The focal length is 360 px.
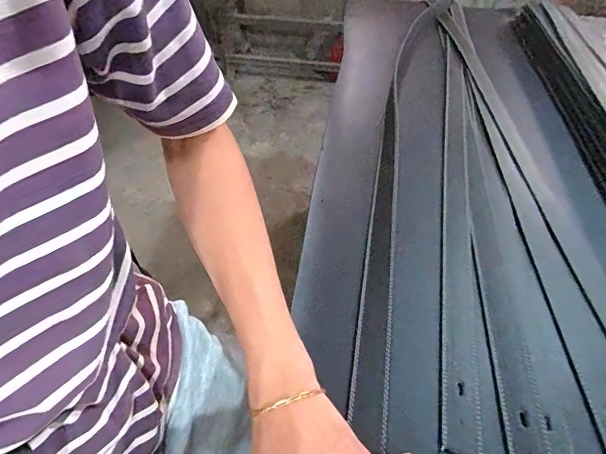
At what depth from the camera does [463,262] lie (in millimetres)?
418

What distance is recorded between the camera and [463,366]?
336mm

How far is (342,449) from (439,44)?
93.2 cm

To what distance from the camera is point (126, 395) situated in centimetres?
33.1

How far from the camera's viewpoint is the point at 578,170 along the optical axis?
55.2 cm

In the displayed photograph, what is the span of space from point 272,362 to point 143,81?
22.4cm

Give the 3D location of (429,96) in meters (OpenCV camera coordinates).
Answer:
(0.258, -0.267, 0.736)

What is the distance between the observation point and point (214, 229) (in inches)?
11.94

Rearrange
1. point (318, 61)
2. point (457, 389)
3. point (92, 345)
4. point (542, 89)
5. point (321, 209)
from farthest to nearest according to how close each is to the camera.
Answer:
point (318, 61)
point (542, 89)
point (321, 209)
point (457, 389)
point (92, 345)

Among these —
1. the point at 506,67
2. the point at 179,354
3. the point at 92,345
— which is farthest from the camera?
the point at 506,67

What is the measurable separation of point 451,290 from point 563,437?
15.2 cm

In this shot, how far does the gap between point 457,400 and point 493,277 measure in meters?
0.146

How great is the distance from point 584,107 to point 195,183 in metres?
0.676

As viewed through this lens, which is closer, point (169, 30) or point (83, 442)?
point (169, 30)

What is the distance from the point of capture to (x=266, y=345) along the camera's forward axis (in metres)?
0.284

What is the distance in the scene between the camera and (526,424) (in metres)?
0.302

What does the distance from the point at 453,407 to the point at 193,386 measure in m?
0.274

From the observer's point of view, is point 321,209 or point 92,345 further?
point 321,209

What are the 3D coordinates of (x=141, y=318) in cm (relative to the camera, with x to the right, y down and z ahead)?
(-16.2, 9.2, 37.1)

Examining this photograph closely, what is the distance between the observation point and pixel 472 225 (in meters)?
0.456

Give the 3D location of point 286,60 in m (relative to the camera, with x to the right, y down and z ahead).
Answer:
(-0.112, -1.162, 2.535)

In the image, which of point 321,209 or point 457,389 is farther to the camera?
point 321,209

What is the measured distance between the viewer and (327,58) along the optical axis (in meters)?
2.471
